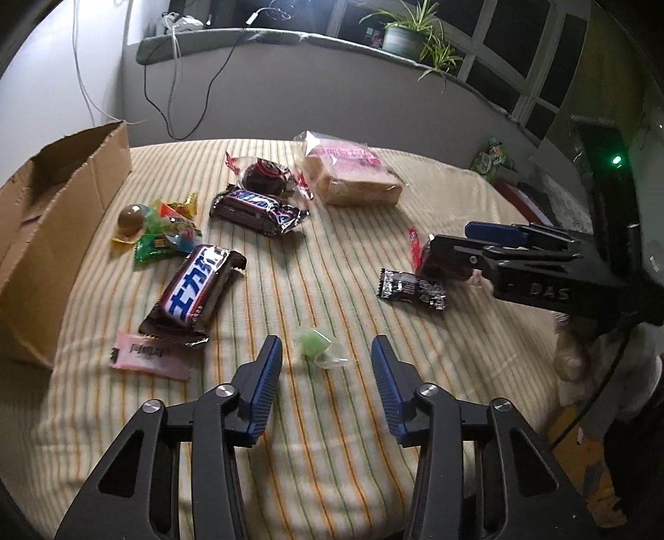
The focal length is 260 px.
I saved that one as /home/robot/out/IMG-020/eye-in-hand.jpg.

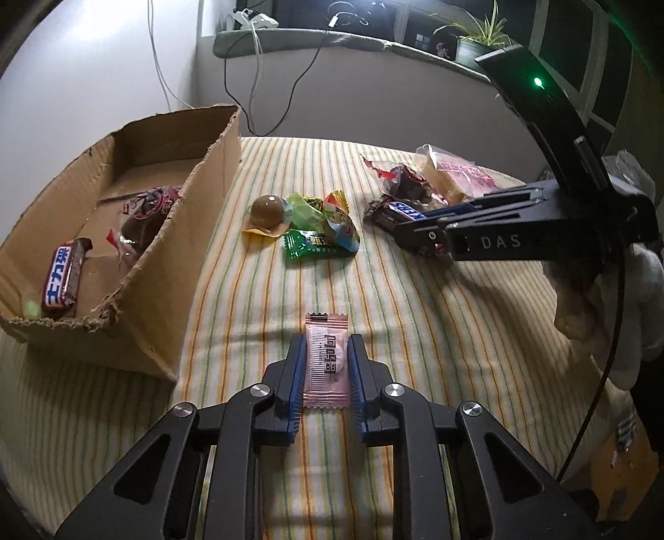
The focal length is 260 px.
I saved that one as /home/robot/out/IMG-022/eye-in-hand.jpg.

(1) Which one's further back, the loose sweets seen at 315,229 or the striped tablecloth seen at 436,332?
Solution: The loose sweets
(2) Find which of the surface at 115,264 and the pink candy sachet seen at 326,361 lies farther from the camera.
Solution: The surface at 115,264
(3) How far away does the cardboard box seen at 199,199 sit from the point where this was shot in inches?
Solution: ~4.9 in
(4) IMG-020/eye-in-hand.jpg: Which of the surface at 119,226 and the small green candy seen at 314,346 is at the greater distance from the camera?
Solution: The surface at 119,226
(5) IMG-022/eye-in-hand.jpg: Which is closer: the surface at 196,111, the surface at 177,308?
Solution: The surface at 177,308
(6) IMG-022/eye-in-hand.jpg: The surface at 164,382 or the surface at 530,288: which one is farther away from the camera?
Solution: The surface at 530,288
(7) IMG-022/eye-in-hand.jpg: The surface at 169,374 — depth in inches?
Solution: ~3.7 in
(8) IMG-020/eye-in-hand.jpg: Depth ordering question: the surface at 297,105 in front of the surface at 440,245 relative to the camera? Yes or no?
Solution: No
